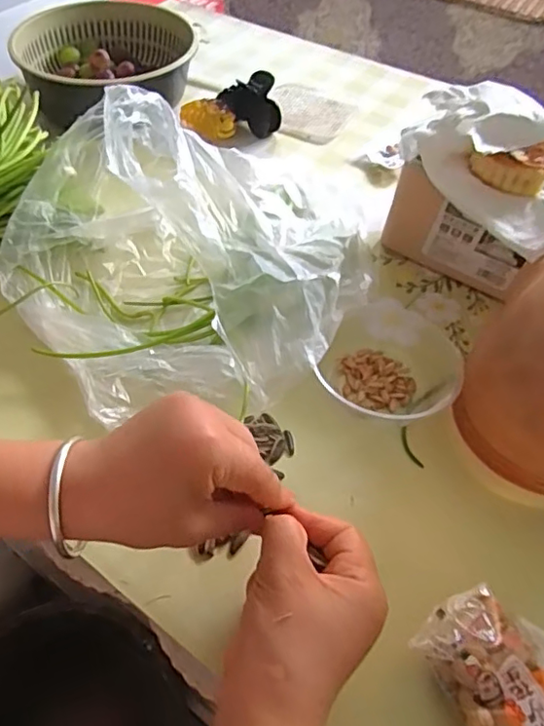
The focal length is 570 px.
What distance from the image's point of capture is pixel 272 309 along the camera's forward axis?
422 mm

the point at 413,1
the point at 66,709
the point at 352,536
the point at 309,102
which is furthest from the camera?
the point at 413,1

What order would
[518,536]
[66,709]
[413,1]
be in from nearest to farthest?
[518,536] < [66,709] < [413,1]

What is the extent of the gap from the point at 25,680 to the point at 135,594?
318mm

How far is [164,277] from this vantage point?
531mm

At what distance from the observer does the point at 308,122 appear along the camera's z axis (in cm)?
73.1

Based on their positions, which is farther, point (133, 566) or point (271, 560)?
point (133, 566)

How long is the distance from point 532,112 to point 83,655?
0.659m

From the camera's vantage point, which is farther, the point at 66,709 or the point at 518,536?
the point at 66,709

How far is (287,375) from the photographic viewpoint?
0.428 m

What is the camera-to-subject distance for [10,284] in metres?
0.477

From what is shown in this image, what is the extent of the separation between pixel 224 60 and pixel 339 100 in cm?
20.6

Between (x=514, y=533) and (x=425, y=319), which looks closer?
(x=514, y=533)

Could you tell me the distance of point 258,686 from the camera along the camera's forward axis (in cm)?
26.6

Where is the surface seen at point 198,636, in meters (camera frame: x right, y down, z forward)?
(-0.049, 0.166, 0.344)

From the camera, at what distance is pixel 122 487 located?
0.916ft

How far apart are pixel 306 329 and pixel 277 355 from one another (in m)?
0.029

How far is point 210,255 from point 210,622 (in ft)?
0.903

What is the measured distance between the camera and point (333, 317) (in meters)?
0.452

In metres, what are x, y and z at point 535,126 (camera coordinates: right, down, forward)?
(0.194, -0.183, 0.483)

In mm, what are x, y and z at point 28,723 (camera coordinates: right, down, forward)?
(-250, 364, 539)

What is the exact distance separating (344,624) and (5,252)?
41.2 cm

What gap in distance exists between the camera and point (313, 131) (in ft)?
2.376
